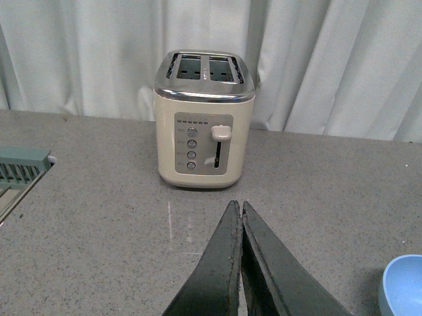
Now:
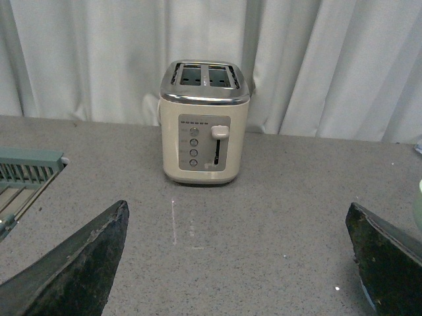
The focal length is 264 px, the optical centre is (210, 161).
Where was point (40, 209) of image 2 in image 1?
[21, 215]
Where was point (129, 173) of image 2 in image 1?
[121, 174]
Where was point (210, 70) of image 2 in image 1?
[210, 62]
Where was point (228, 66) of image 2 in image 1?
[231, 58]
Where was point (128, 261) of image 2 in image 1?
[117, 279]
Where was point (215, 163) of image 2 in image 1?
[216, 166]
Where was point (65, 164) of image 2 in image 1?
[52, 163]
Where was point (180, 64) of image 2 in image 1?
[178, 54]
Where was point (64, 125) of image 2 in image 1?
[54, 119]
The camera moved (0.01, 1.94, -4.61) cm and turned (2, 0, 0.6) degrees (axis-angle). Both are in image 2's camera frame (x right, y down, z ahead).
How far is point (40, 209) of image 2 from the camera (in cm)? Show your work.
In image 1: (21, 215)
Lens distortion: small
Corrected for the turn = (21, 215) rotated by (-2, 0, -0.6) degrees = (20, 227)
Parallax in x = 20 − 40 = -20 px
Pixels from centre = 20 − 210 = -190 px
Depth = (focal length × move right − pixels from centre × move ahead) / parallax = (264 × 0.01 − (-190) × (-4.61)) / (-20) = (2.64 − 875.9) / (-20) = -873.26 / (-20) = 43.7 cm
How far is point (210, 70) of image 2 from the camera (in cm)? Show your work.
In image 1: (210, 62)
Lens distortion: small
Corrected for the turn = (210, 62) rotated by (-2, 0, -0.6) degrees = (209, 72)
Parallax in y = 72 − 70 = 2 px, too small to triangulate
Depth ≈ 55.5 cm
